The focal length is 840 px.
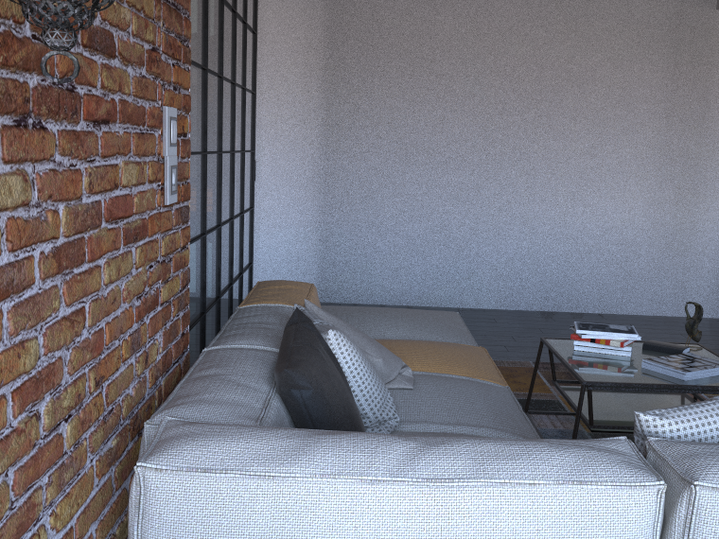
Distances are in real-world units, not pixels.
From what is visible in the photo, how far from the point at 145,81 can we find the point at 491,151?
487cm

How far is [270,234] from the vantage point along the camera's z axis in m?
6.72

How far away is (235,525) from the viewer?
1564 millimetres

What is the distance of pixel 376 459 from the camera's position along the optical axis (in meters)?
1.63

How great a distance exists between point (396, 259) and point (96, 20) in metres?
5.15

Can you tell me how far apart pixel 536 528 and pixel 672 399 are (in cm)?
240

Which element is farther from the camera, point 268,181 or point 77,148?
point 268,181

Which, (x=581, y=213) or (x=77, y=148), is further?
(x=581, y=213)

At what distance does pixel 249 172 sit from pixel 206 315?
1624 mm

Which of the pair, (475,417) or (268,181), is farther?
(268,181)

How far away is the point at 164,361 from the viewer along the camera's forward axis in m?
2.32

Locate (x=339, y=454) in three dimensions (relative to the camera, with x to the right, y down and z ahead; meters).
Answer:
(-0.04, 0.36, 1.64)

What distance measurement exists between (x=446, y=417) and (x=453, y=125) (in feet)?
14.0

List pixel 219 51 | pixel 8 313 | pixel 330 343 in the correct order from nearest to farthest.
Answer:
pixel 8 313 < pixel 330 343 < pixel 219 51

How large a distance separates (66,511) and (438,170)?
211 inches

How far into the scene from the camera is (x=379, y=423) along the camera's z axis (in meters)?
2.56

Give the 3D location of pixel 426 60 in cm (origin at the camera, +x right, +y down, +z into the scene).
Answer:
(52, -161, 652)

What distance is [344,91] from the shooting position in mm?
6559

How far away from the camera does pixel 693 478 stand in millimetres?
1593

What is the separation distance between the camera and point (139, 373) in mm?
2059

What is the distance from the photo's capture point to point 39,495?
4.66 feet

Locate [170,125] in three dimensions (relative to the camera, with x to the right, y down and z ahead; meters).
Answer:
(-0.50, -0.38, 2.24)

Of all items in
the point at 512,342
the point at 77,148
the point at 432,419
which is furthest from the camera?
the point at 512,342
